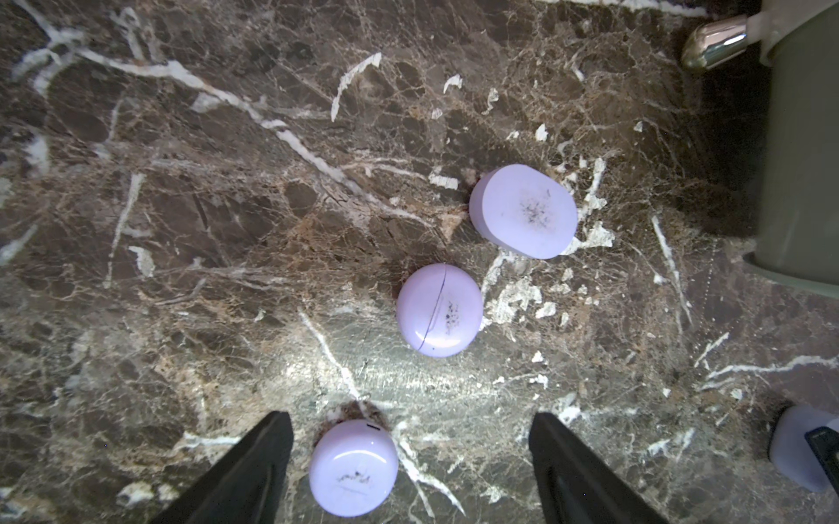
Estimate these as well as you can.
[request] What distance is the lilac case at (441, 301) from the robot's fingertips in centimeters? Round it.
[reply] 7 centimeters
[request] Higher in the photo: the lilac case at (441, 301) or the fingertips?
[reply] the lilac case at (441, 301)
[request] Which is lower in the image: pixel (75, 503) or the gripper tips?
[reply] pixel (75, 503)
